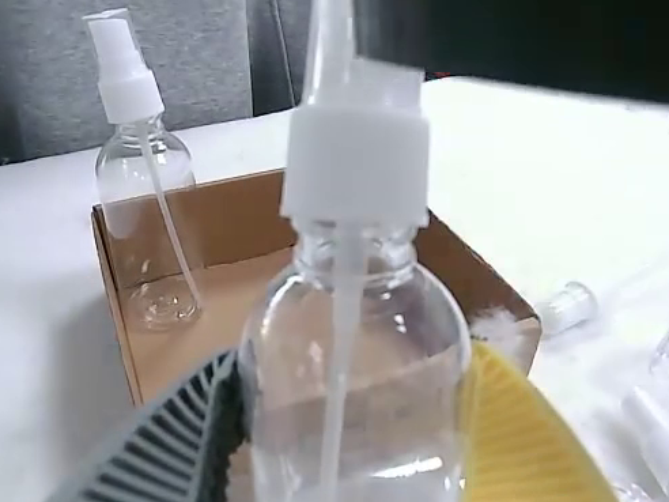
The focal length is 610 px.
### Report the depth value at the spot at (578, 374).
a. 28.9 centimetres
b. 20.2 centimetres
a. 28.9 centimetres

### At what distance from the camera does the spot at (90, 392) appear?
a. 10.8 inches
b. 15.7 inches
a. 10.8 inches

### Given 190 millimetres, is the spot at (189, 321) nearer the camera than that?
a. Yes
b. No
b. No

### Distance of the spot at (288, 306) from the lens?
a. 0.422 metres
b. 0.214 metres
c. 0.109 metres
c. 0.109 metres

